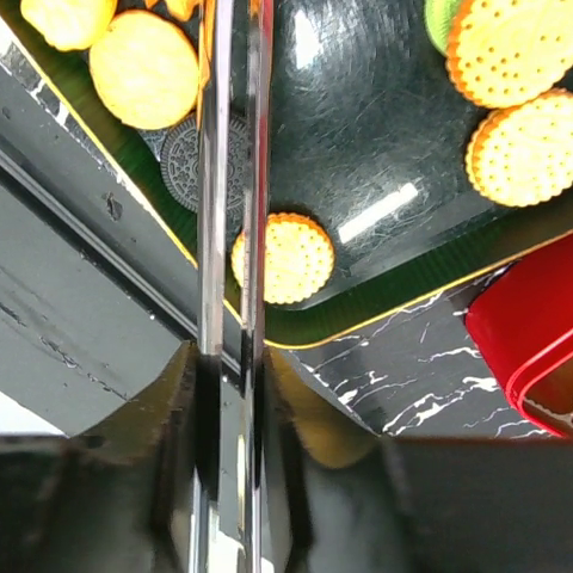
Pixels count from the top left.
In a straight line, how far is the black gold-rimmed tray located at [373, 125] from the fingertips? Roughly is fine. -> approx. 12 cm
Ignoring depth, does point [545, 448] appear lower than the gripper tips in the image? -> yes
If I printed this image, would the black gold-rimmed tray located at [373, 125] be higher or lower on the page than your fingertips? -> higher
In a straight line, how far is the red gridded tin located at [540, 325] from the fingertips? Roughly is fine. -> approx. 15 cm
